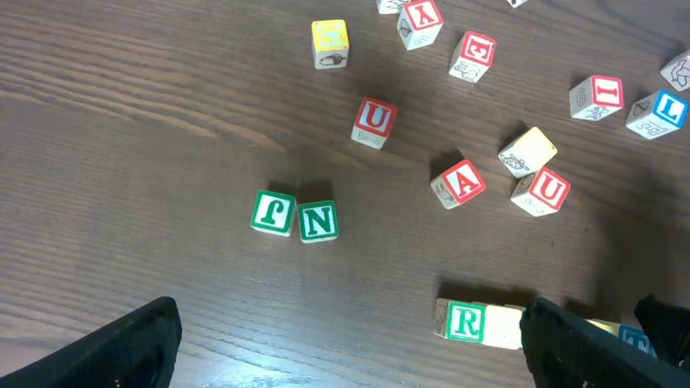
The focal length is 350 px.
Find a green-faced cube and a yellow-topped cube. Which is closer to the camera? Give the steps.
Green-faced cube: at (274, 206), depth ≈ 27.3 cm
Yellow-topped cube: at (329, 38), depth ≈ 30.6 cm
Comparison: 27.3 < 30.6
Closer to the camera: green-faced cube
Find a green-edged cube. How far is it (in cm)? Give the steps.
Position in the image: (317, 213)
Edges: (300, 224), (337, 219)
Apparent size = √((337 - 300)² + (224 - 219)²) = 37 px
Physical size ≈ 2.8 cm
Distance = focal length × physical size / apparent size = 350 × 2.8 / 37 = 26.5 cm
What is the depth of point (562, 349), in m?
0.074
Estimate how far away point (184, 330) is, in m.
0.278
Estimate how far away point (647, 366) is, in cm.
6.1
